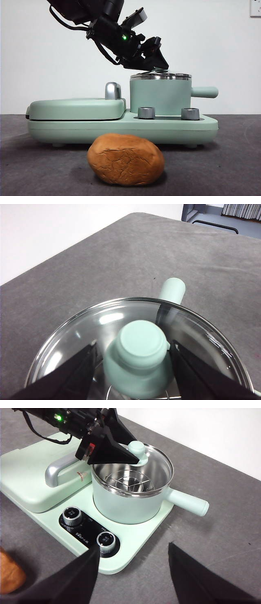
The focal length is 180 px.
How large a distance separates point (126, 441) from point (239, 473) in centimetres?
46.4

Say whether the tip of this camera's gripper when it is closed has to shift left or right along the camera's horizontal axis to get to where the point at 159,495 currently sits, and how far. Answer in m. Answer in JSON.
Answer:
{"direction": "right", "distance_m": 0.046}

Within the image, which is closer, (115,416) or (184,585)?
(184,585)

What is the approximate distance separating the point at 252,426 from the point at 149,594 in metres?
0.565

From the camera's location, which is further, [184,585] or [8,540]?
[8,540]

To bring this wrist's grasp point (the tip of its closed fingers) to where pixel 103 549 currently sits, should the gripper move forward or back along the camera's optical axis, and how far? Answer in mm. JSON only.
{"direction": "forward", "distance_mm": 191}

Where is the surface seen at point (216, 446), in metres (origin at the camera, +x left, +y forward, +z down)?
(-0.291, 0.647, -0.206)

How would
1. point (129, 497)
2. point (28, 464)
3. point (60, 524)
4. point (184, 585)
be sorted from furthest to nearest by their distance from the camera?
point (28, 464), point (60, 524), point (129, 497), point (184, 585)

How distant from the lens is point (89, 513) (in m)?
0.373

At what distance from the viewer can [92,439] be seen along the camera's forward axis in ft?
0.907

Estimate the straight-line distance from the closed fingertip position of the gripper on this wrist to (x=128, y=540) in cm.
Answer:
22.5

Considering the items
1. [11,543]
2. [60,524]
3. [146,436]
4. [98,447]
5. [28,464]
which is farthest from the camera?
[146,436]

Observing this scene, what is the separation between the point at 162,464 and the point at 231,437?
1.244 feet

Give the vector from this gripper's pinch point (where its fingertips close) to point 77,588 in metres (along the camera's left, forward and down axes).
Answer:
(0.027, -0.038, 0.009)

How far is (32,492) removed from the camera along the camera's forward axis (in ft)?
1.130

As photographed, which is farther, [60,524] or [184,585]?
[60,524]

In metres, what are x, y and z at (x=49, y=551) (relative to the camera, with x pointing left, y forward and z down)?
(0.168, 0.367, 0.093)

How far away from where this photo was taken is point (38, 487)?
1.161 feet

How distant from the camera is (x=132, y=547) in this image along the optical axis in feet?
1.108

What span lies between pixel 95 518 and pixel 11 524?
18.7 centimetres

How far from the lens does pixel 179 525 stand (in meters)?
0.454

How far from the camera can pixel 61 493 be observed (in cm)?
36.9

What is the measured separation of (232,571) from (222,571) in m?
0.022

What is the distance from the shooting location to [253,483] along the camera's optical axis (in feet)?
1.990

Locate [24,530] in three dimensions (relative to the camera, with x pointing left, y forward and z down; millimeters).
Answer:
(229, 389, 53)

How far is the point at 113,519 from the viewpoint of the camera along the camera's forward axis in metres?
0.364

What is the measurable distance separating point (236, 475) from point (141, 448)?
44.9 centimetres
